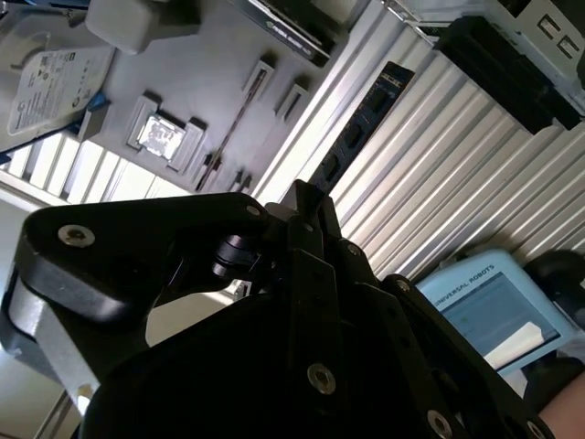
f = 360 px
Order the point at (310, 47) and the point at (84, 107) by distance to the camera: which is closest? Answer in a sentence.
Pretty sure it's the point at (310, 47).
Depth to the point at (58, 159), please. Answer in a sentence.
The camera is 14.7 inches from the point at (58, 159).
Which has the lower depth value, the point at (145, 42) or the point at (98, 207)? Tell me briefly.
Closer: the point at (98, 207)
